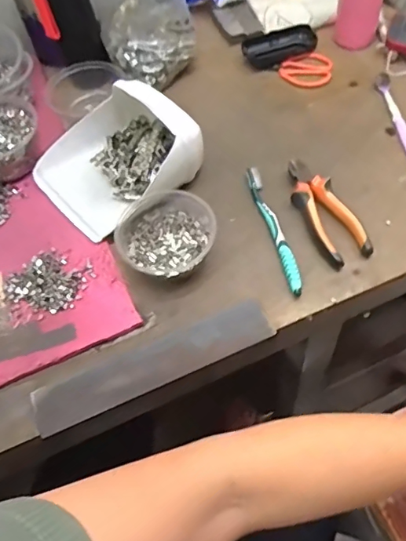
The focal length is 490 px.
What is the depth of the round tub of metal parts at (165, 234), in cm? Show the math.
Endpoints: (113, 234), (216, 234)
Actual size ≈ 11.6 cm
Size in pixels = 216 - 113 = 103 px
Distance from the camera = focal length * actual size / size in pixels = 490 * 11.6 / 103 = 55.2 cm
